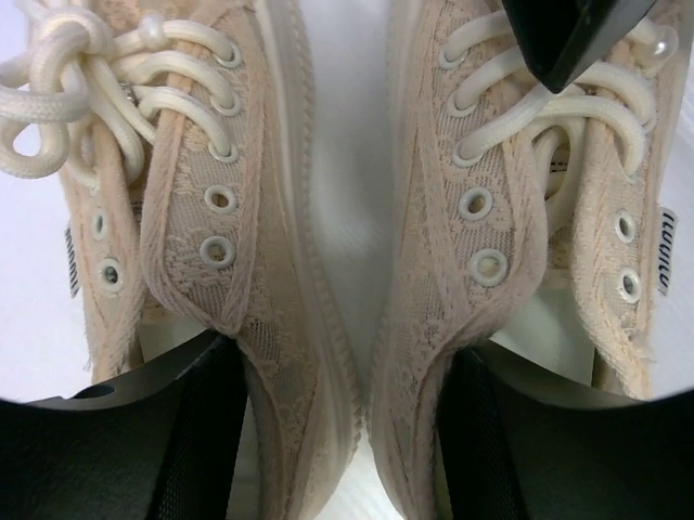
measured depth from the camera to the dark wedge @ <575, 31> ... 7.3 centimeters
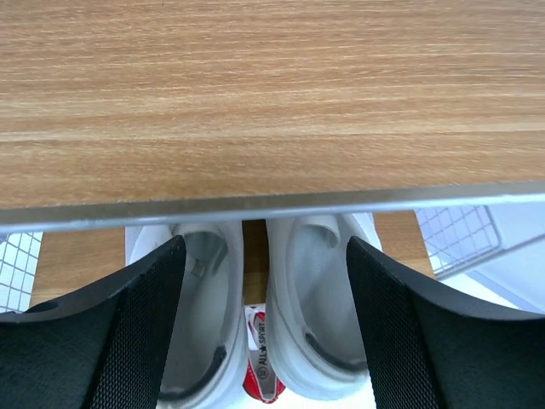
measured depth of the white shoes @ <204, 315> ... 16.6 centimeters
